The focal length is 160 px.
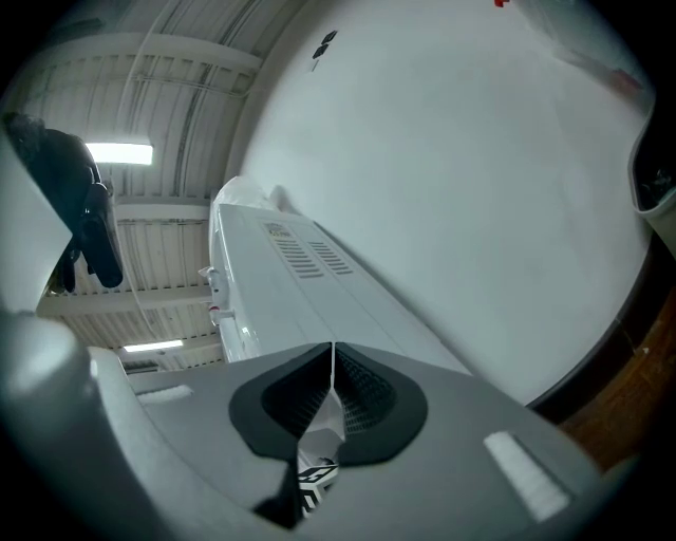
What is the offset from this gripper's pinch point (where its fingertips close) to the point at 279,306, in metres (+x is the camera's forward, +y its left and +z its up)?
(0.054, 0.053, 0.011)

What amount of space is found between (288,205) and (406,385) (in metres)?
0.71

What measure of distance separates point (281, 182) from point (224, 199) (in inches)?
11.02

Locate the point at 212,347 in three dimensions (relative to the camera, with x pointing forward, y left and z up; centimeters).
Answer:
(288.4, 278.7, -180.5)

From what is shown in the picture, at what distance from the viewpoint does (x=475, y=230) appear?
228 mm

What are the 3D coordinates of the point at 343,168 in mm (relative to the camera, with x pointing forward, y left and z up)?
(424, -22, 287)

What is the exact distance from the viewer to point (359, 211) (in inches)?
15.75

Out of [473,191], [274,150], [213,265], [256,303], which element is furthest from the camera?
[274,150]

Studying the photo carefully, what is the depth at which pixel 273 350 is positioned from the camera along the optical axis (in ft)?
0.42

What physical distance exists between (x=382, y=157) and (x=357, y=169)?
0.255 feet

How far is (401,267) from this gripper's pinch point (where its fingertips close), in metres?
0.28

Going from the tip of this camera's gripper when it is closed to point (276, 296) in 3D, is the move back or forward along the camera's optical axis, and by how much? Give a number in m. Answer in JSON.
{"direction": "forward", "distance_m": 0.064}

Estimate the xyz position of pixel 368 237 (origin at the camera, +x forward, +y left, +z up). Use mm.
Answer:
(388, -79, 74)

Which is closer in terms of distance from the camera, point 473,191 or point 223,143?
point 473,191

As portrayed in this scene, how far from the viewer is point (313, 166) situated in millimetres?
519

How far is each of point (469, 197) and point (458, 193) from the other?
0.02 metres

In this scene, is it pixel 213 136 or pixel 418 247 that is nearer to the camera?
pixel 418 247

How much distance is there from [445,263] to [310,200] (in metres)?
0.47

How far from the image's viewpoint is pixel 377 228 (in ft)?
1.21

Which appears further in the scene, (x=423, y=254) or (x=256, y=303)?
(x=423, y=254)

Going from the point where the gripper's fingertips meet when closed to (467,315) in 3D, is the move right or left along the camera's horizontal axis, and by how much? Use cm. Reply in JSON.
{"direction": "right", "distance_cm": 25.2}

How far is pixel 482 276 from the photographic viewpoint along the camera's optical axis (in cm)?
22.6

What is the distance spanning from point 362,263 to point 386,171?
0.761ft

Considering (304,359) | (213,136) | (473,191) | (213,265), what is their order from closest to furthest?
(304,359) < (473,191) < (213,265) < (213,136)

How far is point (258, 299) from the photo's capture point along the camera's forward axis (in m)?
0.16

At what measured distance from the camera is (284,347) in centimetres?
13.5

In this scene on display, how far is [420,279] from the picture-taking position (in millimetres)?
306
